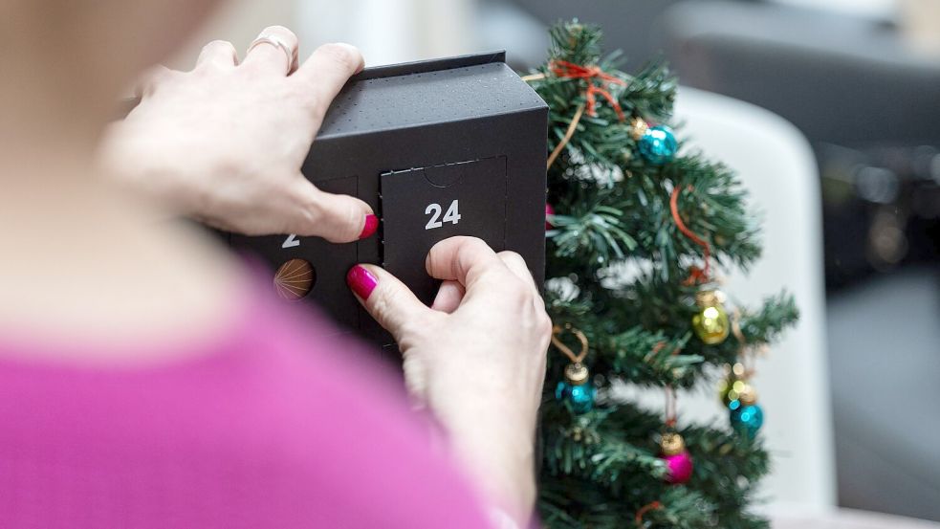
- how far away is the black cardboard box at x=423, y=173 from the red ribbon bow at x=591, y=86
In mm, please.
- 138 mm
